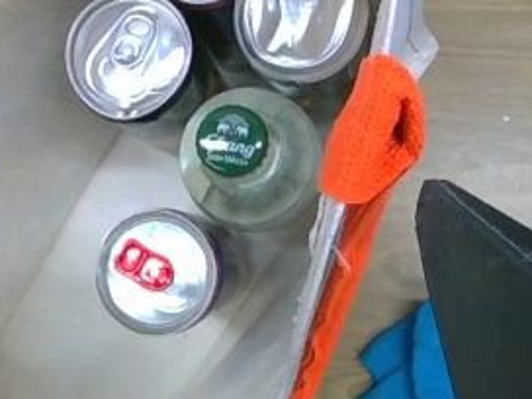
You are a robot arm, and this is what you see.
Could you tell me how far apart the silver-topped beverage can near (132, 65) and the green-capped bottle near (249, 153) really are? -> 67 mm.
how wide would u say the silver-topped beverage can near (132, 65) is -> 63 mm.
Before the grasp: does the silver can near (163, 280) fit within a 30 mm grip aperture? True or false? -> False.
